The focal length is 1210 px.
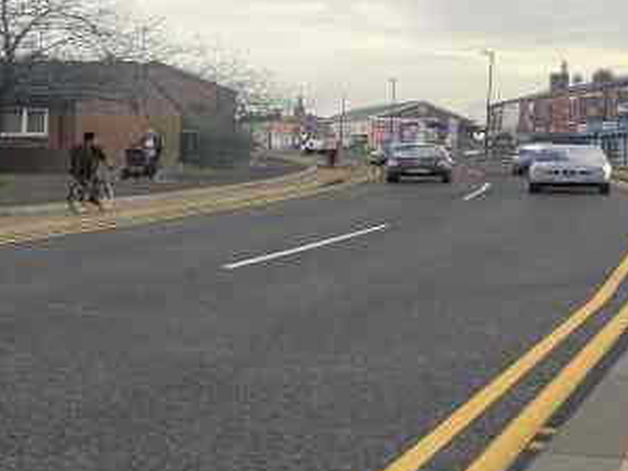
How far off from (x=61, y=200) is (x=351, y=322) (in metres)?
17.4

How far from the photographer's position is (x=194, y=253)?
14555mm

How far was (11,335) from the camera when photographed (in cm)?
845

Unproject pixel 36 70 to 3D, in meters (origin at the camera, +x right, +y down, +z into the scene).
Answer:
(-9.88, -5.89, 43.11)

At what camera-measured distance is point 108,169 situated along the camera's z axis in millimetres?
26873

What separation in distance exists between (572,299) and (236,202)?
1560 cm

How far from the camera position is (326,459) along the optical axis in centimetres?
533

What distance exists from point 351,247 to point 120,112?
40.5 m

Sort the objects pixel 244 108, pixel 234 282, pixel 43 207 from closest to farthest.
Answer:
pixel 234 282 < pixel 43 207 < pixel 244 108

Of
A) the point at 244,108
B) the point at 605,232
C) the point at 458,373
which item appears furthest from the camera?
the point at 244,108

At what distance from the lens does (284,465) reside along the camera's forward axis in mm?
5217

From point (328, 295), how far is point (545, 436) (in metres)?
5.17

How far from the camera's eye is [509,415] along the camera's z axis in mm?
6176

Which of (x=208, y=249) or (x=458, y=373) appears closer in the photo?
(x=458, y=373)

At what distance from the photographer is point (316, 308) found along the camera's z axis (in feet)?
32.8

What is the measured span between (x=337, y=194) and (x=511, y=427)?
78.5 feet

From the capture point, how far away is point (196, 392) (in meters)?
6.68

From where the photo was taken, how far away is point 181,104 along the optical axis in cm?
6322

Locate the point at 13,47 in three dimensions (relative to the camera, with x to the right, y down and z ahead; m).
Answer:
(-9.79, -6.14, 39.44)

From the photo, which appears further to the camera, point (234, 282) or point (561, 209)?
point (561, 209)

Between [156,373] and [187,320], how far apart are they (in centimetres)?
204

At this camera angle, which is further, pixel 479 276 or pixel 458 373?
pixel 479 276

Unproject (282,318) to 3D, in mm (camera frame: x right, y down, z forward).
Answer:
(-242, 642, 9396)
